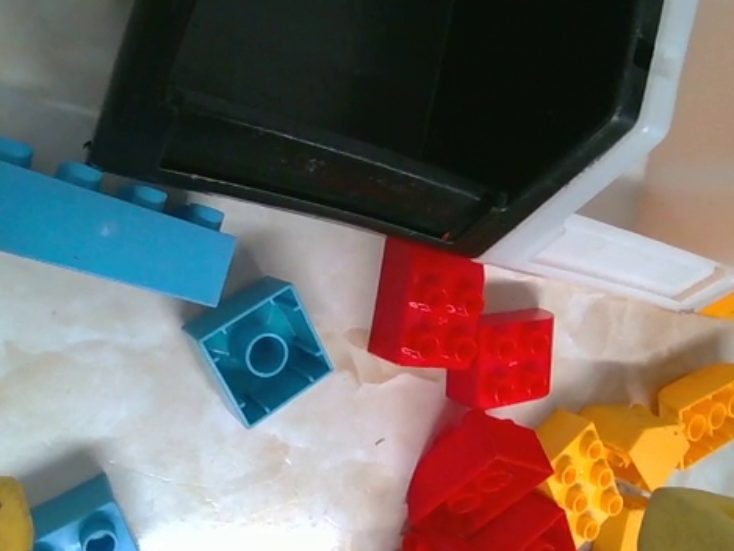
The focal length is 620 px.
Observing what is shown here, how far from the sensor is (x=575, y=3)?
0.568ft

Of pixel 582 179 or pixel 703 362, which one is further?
pixel 703 362

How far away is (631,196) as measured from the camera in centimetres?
28.0

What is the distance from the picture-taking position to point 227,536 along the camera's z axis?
0.20 meters

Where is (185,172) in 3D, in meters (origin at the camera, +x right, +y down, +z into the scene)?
(-0.044, -0.025, 0.147)

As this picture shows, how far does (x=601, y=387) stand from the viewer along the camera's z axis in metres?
0.29

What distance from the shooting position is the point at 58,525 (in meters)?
0.15

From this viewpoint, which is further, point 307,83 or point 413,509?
point 413,509

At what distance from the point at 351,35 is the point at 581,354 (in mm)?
171

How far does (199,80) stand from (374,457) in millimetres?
143

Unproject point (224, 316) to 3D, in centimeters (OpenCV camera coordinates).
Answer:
(-4.1, 1.2, 17.3)

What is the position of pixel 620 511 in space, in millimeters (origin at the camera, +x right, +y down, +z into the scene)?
(118, 110, 290)

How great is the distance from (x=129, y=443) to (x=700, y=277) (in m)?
0.22

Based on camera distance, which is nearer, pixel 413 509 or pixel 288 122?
pixel 288 122

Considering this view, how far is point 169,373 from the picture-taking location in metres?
0.18

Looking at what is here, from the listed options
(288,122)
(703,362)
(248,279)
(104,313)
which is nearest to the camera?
(288,122)

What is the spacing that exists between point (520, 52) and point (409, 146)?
0.155 feet

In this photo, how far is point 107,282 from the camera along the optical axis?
172 mm

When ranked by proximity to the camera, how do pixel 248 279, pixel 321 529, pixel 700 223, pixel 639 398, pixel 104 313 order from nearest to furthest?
pixel 104 313
pixel 248 279
pixel 321 529
pixel 700 223
pixel 639 398

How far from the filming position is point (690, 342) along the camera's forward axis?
0.32 m

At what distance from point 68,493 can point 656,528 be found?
15.3cm

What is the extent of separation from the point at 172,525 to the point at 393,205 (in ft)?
0.40

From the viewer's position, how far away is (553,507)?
9.78 inches
